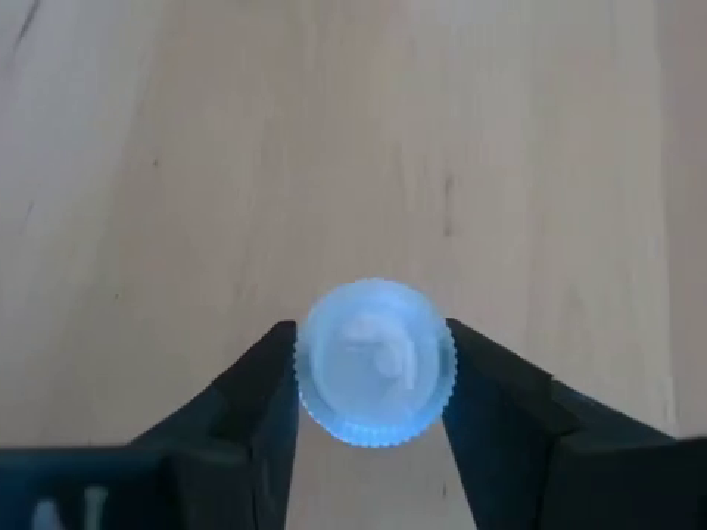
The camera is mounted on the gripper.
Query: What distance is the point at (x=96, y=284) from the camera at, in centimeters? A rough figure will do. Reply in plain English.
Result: The point at (x=96, y=284) has a depth from the camera of 15 centimetres.
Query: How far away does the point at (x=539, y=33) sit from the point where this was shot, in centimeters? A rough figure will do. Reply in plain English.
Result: Along the camera's viewing axis, the point at (x=539, y=33) is 18 centimetres out.
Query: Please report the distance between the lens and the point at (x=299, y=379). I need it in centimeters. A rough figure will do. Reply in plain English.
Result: Looking through the camera, the point at (x=299, y=379) is about 9 centimetres away.
